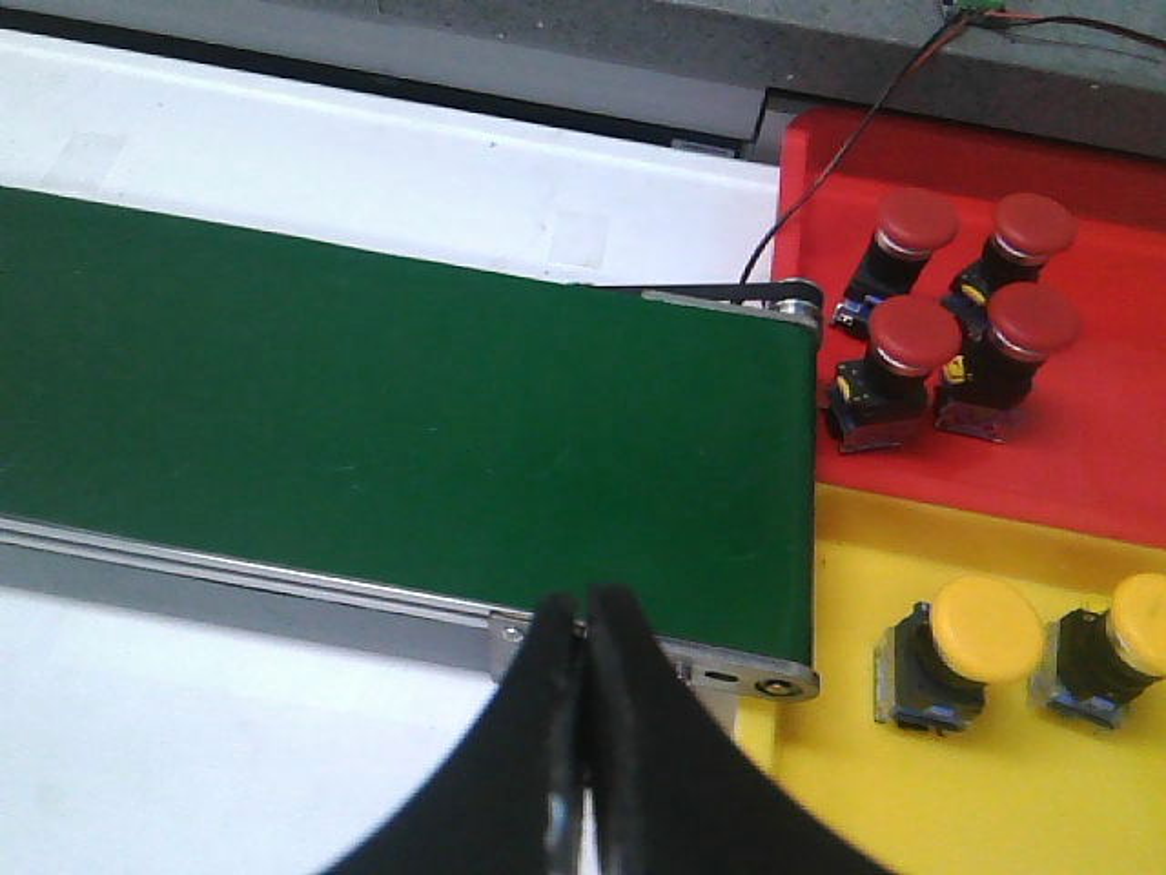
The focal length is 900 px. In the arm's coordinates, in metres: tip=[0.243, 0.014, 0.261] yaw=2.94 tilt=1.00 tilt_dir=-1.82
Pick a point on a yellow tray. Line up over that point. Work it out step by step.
Yellow tray: pixel (1033, 792)
Going straight down, the gripper lands: below the image
Gap right in the image ≈ 0.184 m
Gap up in the image ≈ 0.047 m
Image right, in the arm's axes = (cos(yaw), sin(yaw)) = (cos(2.94), sin(2.94)) = (-0.980, 0.200)
Image up, in the arm's axes = (-sin(yaw), cos(yaw)) = (-0.200, -0.980)
Move = gap right × image right + gap up × image up = 0.184 × (-0.980, 0.200) + 0.047 × (-0.200, -0.980) = (-0.190, -0.009) m
Target = tip + move = (0.243, 0.014) + (-0.190, -0.009) = (0.053, 0.005) m
Length of the move = √((-0.190)² + (-0.009)²) = 0.190 m
Lined up to begin with (within 0.02 m)? 0.190 ≥ 0.02, so no
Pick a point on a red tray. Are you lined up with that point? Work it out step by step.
Red tray: pixel (1083, 469)
Going straight down, the gripper lands: below the image
Gap right in the image ≈ 0.251 m
Gap up in the image ≈ 0.191 m
Image right, in the arm's axes = (cos(yaw), sin(yaw)) = (cos(2.94), sin(2.94)) = (-0.980, 0.200)
Image up, in the arm's axes = (-sin(yaw), cos(yaw)) = (-0.200, -0.980)
Move = gap right × image right + gap up × image up = 0.251 × (-0.980, 0.200) + 0.191 × (-0.200, -0.980) = (-0.284, -0.137) m
Target = tip + move = (0.243, 0.014) + (-0.284, -0.137) = (-0.041, -0.123) m
Length of the move = √((-0.284)² + (-0.137)²) = 0.315 m
Lined up (within 0.02 m)? 0.315 ≥ 0.02, so no
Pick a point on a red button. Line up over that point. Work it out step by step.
Red button: pixel (1033, 226)
Going straight down, the gripper lands: below the image
Gap right in the image ≈ 0.215 m
Gap up in the image ≈ 0.270 m
Image right, in the arm's axes = (cos(yaw), sin(yaw)) = (cos(2.94), sin(2.94)) = (-0.980, 0.200)
Image up, in the arm's axes = (-sin(yaw), cos(yaw)) = (-0.200, -0.980)
Move = gap right × image right + gap up × image up = 0.215 × (-0.980, 0.200) + 0.270 × (-0.200, -0.980) = (-0.265, -0.222) m
Target = tip + move = (0.243, 0.014) + (-0.265, -0.222) = (-0.022, -0.208) m
Length of the move = √((-0.265)² + (-0.222)²) = 0.346 m
Lined up to begin with (within 0.02 m)? 0.346 ≥ 0.02, so no
